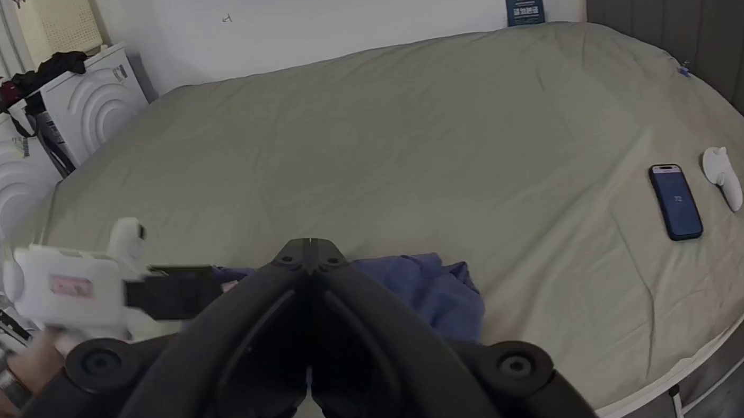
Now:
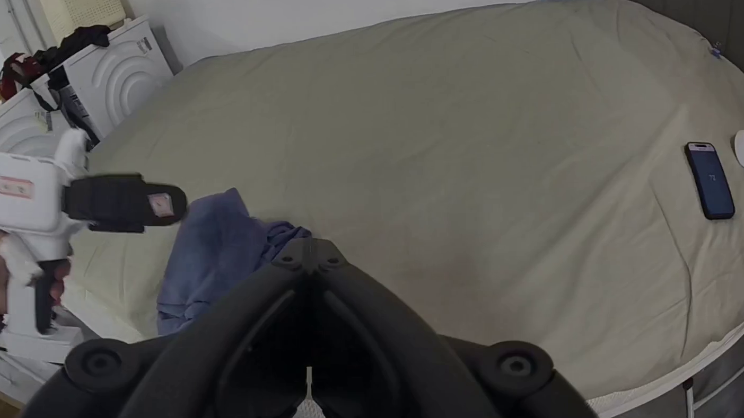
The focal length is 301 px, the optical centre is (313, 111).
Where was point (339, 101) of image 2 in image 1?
[307, 134]
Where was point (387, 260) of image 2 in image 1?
hidden
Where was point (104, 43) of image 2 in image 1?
[80, 70]
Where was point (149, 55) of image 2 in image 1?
[125, 83]
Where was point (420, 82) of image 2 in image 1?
[386, 115]
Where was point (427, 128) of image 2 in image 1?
[390, 160]
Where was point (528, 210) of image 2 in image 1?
[486, 237]
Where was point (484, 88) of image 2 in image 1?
[447, 119]
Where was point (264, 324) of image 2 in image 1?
on the gripper
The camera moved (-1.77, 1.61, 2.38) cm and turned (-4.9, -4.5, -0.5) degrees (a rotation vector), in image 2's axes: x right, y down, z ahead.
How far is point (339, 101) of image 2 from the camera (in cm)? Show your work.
In image 1: (307, 134)
Lens distortion: small
With the camera's turn undone = (307, 134) rotated by (4.9, 4.5, 0.5) degrees = (331, 108)
Disparity in x = 331 - 339 = -8 px, too small to triangulate
Estimated depth: about 67.1 cm
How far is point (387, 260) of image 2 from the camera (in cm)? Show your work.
In image 1: hidden, so can't triangulate
Estimated depth: about 32.6 cm
